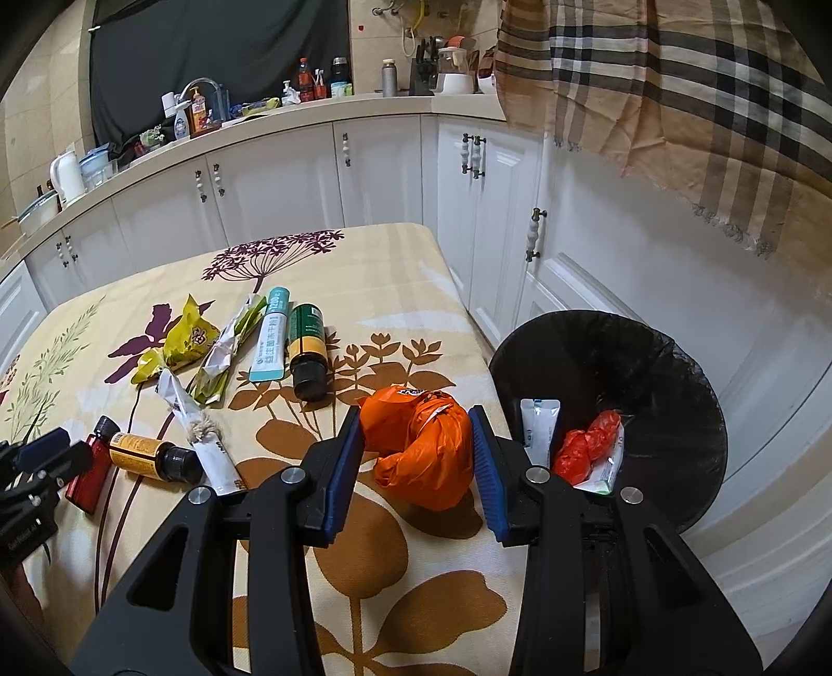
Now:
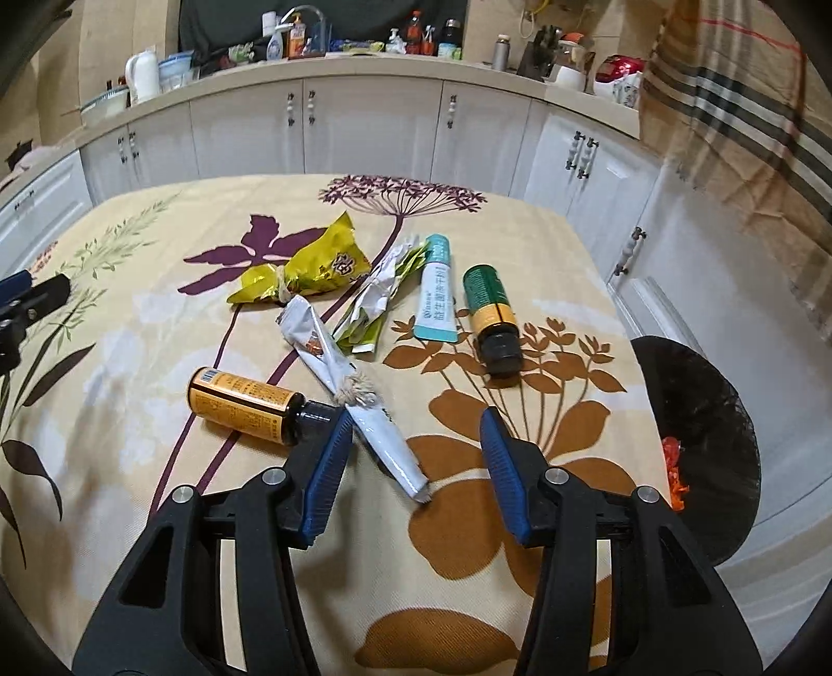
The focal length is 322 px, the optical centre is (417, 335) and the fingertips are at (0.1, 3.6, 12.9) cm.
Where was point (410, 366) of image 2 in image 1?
[245, 406]
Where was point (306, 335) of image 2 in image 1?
[172, 397]
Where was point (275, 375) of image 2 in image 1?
[161, 431]
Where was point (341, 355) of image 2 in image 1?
[196, 408]
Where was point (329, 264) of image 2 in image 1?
[189, 338]
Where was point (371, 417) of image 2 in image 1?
[204, 449]
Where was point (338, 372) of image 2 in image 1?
[187, 420]
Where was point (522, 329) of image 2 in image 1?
[344, 352]
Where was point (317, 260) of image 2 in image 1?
[182, 337]
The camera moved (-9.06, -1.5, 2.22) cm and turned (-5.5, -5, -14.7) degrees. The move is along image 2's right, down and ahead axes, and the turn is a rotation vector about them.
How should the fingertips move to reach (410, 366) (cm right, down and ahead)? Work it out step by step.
Match in image 1: (245, 406)
Lens distortion: too large to triangulate
Depth ≈ 16.0 cm
Right of the camera = (x - centre x) · depth / focal length = (410 - 417) · 16.0 / 322 = -0.3 cm
Down from the camera = (y - centre y) · depth / focal length = (366 - 335) · 16.0 / 322 = 1.5 cm
Offset = (right, down, depth) - fingertips = (-0.3, 1.5, 16.0) - (0.1, 3.6, 12.9) = (-0.4, -2.1, 3.1) cm
If I closed now, would that point be between the fingertips? no
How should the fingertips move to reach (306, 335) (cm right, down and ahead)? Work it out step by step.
Match in image 1: (172, 397)
Lens distortion: too large to triangulate
Depth ≈ 15.0 cm
Right of the camera ≈ -5.4 cm
Down from the camera ≈ 0.0 cm
Offset = (right, down, depth) - fingertips = (-5.4, 0.0, 15.0) - (0.1, 3.6, 12.9) = (-5.5, -3.6, 2.1) cm
If I closed now, would that point be between the fingertips? no
